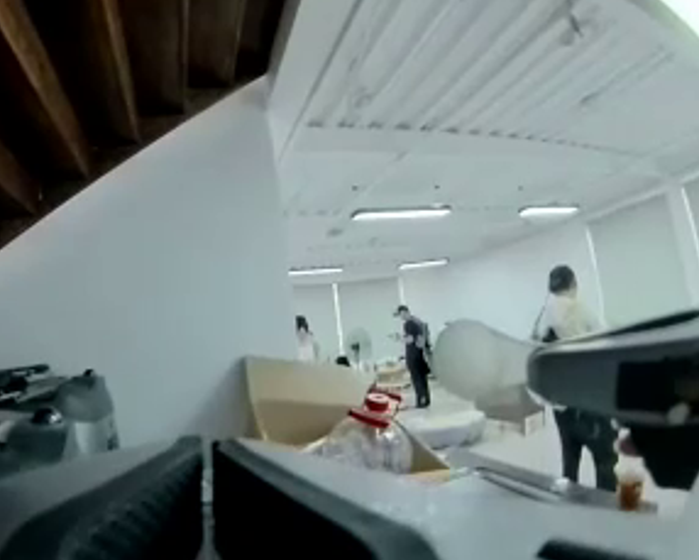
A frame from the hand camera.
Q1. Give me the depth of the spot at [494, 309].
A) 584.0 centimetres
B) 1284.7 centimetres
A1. A)

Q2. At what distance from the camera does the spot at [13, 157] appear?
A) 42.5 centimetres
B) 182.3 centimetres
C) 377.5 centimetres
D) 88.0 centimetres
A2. D)

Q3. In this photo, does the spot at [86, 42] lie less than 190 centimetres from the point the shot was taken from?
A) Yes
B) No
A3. A)

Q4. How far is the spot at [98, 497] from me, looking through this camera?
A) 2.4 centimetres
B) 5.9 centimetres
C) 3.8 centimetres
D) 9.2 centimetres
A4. B)

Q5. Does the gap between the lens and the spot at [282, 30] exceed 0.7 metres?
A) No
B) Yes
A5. B)

